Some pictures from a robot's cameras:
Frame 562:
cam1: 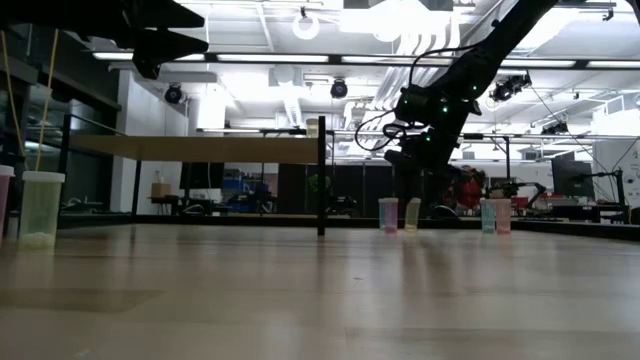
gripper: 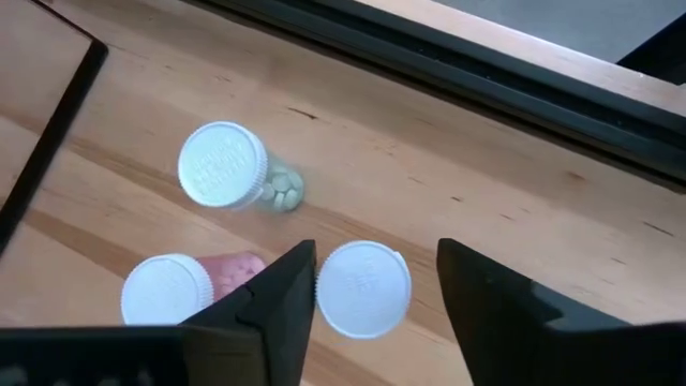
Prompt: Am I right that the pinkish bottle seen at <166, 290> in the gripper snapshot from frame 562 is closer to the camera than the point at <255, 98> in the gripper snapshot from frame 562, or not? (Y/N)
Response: Y.

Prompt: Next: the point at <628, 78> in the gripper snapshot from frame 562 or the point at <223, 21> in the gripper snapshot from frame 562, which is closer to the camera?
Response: The point at <628, 78> in the gripper snapshot from frame 562.

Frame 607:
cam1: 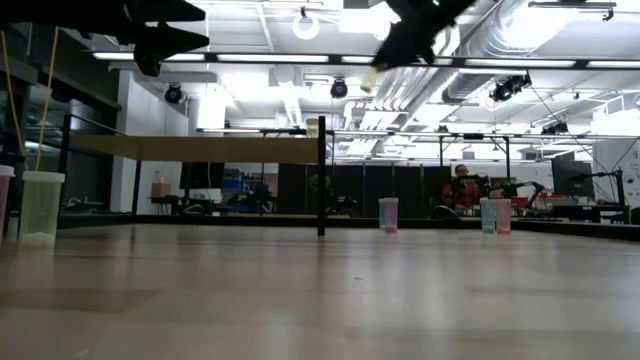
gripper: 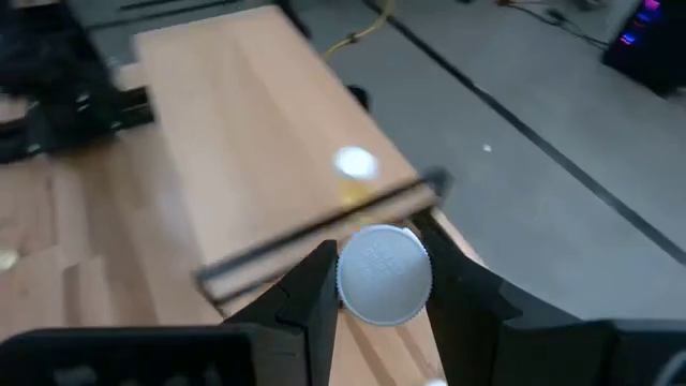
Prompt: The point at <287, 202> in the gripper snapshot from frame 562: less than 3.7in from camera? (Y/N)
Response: N.

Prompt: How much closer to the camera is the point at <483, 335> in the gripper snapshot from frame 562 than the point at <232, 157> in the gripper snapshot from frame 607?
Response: 9.6in.

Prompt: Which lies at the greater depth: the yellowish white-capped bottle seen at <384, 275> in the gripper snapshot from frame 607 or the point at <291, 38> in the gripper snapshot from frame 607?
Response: The point at <291, 38> in the gripper snapshot from frame 607.

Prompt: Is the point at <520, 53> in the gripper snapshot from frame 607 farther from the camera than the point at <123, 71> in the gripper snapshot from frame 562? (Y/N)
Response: Y.

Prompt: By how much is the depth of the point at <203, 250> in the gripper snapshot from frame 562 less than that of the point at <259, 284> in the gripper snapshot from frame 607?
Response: 3.4in.

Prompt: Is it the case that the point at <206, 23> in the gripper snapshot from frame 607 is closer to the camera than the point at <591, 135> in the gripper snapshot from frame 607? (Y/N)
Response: Y.

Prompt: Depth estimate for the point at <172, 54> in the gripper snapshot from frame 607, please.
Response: 16.5in.

